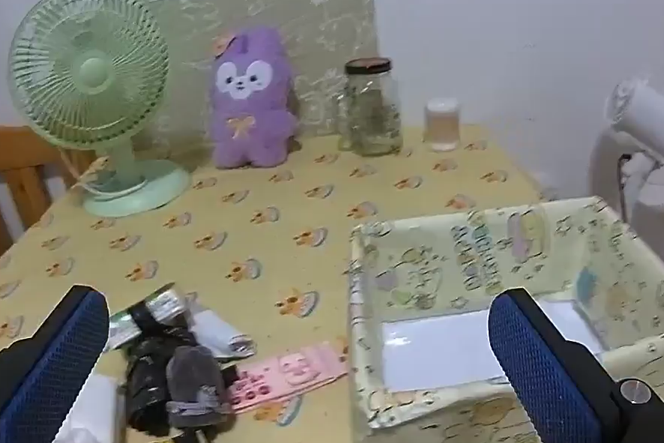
Query: If this picture were rotated 180 degrees, would the purple plush bunny end up to the left or right of the green desk fan?
Result: left
Query: From the camera's view, which side of the green desk fan faces away from the purple plush bunny, right or left, so a sideways reach there won't hit the purple plush bunny?
Result: left
Query: Taking image rows numbered from the top, is the row of the green desk fan minus the row of the purple plush bunny positive or negative?
Result: negative
Query: If rows were numbered upward starting from the bottom edge, which of the purple plush bunny or the green desk fan would be in a lower-numbered row?
Result: the purple plush bunny
